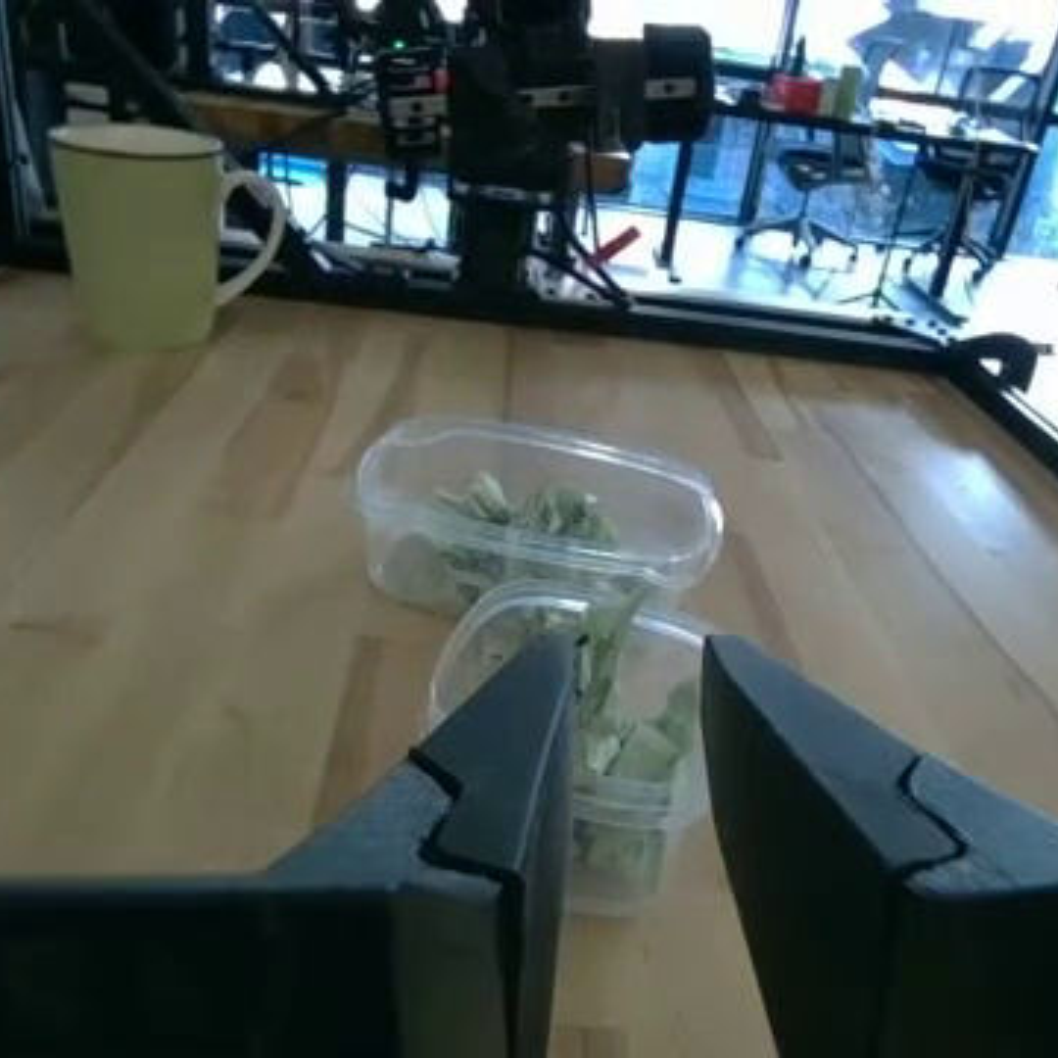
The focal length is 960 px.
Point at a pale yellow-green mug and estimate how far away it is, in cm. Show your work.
Location: (145, 189)
Edges: (162, 129), (184, 345)
Size in pixels = √((184 − 162)² + (345 − 129)²) = 217 px
Actual size ≈ 12.5 cm
Distance from the camera = focal length × actual size ÷ size in pixels = 960 × 12.5 ÷ 217 = 55.3 cm
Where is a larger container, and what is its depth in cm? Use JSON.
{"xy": [445, 556], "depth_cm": 36.6}
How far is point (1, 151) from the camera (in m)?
0.66
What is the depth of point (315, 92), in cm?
167.6
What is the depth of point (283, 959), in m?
0.04
